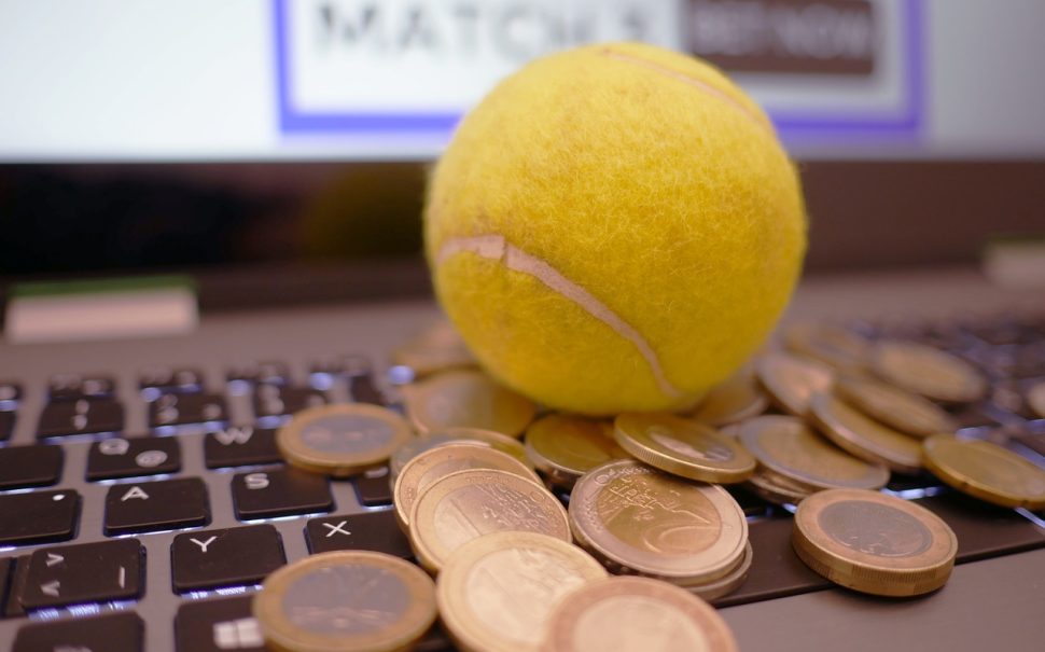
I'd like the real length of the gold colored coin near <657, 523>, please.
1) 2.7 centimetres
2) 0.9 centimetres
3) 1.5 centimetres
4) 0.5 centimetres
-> 1) 2.7 centimetres
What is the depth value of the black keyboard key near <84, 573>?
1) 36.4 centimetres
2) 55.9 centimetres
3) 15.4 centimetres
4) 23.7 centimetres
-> 3) 15.4 centimetres
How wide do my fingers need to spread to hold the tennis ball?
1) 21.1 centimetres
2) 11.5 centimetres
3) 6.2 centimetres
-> 3) 6.2 centimetres
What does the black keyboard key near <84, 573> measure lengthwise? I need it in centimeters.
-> 1.7 centimetres
